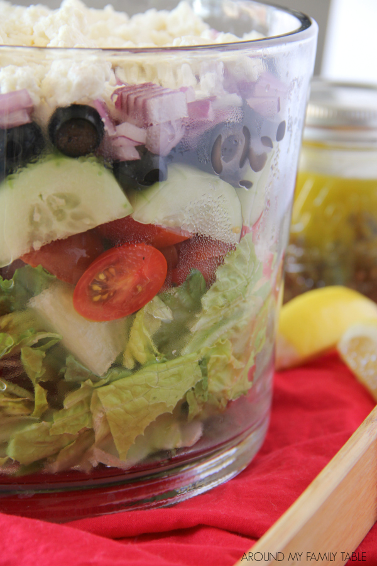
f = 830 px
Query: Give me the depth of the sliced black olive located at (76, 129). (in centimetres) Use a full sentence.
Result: The sliced black olive located at (76, 129) appears at a camera distance of 24.0 centimetres.
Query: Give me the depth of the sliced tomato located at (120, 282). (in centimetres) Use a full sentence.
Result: The sliced tomato located at (120, 282) appears at a camera distance of 26.0 centimetres.
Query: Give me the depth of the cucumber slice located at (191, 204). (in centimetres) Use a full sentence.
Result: The cucumber slice located at (191, 204) appears at a camera distance of 26.2 centimetres.
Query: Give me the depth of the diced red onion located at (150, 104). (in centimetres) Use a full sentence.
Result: The diced red onion located at (150, 104) appears at a camera distance of 24.6 centimetres.
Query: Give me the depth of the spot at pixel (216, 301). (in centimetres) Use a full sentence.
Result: The spot at pixel (216, 301) appears at a camera distance of 28.3 centimetres.
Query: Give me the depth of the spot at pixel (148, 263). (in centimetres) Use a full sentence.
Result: The spot at pixel (148, 263) appears at a camera distance of 26.2 centimetres.
